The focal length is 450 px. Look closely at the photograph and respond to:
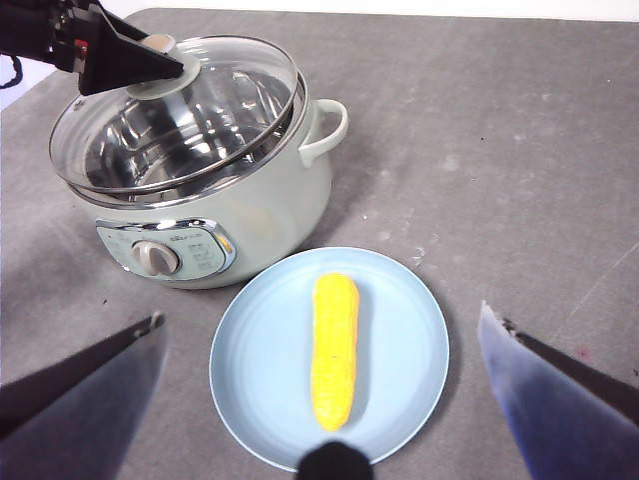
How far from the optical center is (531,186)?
0.47 meters

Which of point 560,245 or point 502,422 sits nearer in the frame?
point 502,422

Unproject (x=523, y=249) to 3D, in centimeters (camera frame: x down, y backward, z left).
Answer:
(1.0, -42.5, -18.4)

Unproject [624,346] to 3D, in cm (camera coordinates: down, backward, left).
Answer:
(8.4, -35.3, -23.2)

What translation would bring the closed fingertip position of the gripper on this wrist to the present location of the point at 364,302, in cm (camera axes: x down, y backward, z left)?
(3.3, -27.9, -3.4)

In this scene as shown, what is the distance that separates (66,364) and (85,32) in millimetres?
327

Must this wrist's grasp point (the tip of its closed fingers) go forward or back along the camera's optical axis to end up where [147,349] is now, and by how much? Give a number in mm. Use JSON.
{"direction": "back", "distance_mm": 21}

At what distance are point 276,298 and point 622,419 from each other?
0.36 metres

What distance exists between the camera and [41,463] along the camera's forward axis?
0.258ft

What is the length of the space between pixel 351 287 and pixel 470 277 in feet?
0.38

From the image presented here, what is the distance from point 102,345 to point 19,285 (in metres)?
0.50

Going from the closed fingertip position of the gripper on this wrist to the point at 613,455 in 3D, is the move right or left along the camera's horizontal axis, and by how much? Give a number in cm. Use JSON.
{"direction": "right", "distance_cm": 5.2}

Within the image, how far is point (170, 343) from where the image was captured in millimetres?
427

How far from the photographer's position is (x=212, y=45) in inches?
18.80

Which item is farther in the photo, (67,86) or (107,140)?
(67,86)

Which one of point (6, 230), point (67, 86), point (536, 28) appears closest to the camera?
point (6, 230)

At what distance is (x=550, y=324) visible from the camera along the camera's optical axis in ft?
1.23

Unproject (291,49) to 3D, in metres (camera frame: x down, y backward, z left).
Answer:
(-0.311, -0.743, 0.060)

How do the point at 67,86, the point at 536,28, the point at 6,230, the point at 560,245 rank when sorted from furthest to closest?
the point at 67,86, the point at 536,28, the point at 6,230, the point at 560,245

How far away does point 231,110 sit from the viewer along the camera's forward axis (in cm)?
52.0

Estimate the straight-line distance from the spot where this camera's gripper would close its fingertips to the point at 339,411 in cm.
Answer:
22.2

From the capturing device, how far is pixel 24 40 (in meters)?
0.32

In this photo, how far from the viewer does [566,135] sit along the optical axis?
1.663ft

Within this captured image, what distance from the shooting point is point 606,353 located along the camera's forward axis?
352mm

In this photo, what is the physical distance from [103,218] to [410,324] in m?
0.28

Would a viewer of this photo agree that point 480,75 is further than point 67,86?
No

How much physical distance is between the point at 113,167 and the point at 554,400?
1.531 ft
